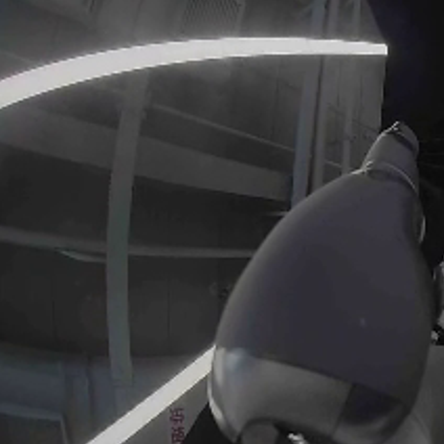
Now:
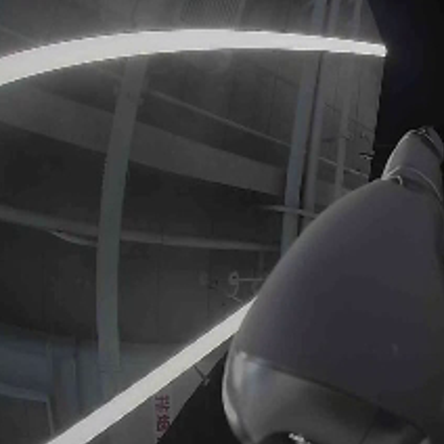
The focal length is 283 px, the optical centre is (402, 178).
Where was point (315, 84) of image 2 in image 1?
[317, 88]
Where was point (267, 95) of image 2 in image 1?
[269, 101]
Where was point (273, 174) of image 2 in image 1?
[279, 180]
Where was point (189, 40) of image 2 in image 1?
[189, 51]
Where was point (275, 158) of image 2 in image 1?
[280, 164]
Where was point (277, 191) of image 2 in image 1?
[284, 197]
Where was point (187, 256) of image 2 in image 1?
[196, 267]
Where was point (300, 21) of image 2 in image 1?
[299, 26]
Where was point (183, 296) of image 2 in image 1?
[193, 307]
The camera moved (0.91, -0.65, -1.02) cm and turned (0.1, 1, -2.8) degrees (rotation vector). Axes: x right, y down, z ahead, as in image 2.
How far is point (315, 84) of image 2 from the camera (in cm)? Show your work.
Same point in image 1: (317, 88)
Lens distortion: too large to triangulate
Depth by eye: about 204.0 cm
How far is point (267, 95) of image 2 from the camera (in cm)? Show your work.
Same point in image 1: (269, 101)
Lens distortion: too large to triangulate
Depth by eye: about 207.7 cm
